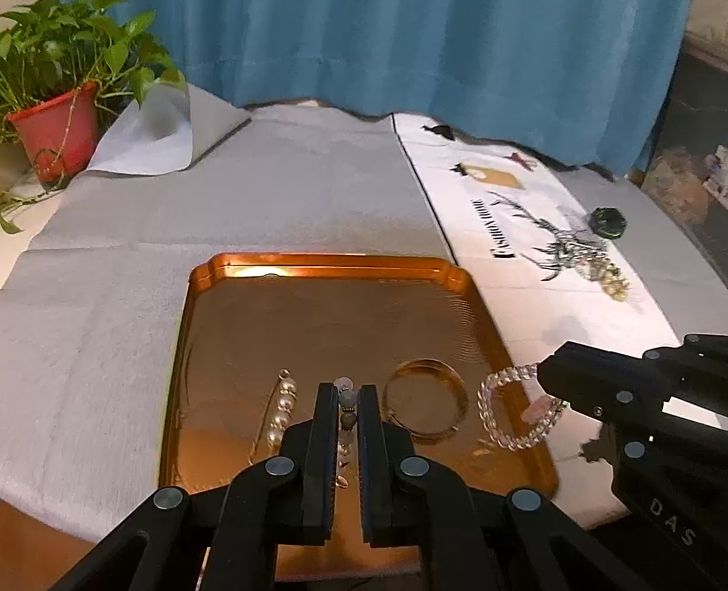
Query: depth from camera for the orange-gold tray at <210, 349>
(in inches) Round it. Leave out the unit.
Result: 10
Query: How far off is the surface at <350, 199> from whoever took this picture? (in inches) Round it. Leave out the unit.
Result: 17
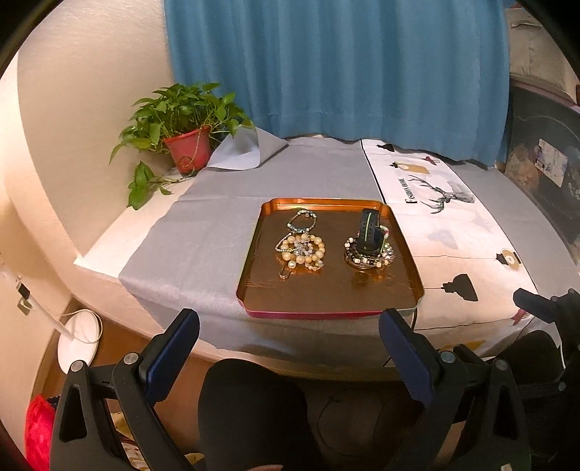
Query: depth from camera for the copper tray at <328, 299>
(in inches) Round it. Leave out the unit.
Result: 11
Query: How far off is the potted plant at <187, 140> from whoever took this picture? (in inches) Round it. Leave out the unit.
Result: 21
